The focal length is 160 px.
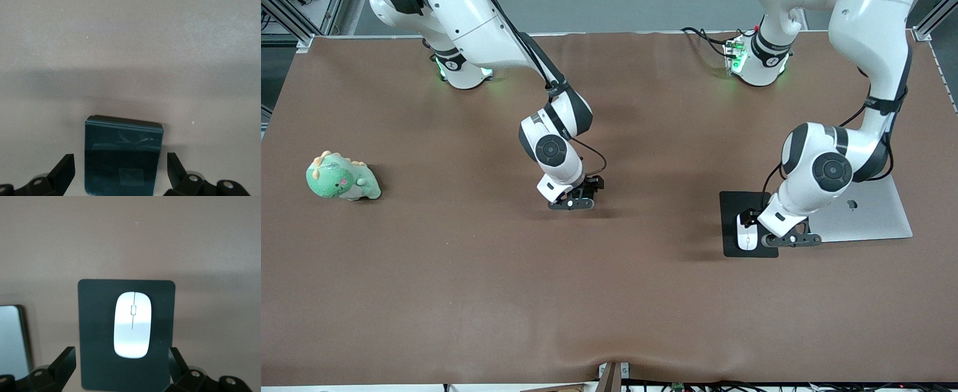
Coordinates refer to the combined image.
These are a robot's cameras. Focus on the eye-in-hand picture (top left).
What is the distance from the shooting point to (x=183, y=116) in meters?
0.149

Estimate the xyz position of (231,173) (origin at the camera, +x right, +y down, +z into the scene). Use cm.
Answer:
(10.1, 7.5, 15.8)

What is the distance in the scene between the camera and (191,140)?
0.154 m

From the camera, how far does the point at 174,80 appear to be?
0.466 ft

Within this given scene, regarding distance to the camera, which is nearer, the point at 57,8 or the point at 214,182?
the point at 57,8

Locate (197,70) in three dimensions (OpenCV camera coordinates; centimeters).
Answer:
(5.8, -2.5, 13.8)

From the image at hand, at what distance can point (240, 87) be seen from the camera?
0.138 meters

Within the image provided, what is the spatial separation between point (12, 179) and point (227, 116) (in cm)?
24.6

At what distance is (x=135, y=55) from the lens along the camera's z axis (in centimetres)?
14.0

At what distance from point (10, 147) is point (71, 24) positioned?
15.1 cm

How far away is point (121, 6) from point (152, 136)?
0.114 metres

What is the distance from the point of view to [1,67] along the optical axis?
154 millimetres

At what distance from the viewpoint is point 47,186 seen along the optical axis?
98mm

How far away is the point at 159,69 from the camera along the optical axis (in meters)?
0.141

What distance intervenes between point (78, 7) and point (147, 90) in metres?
0.094
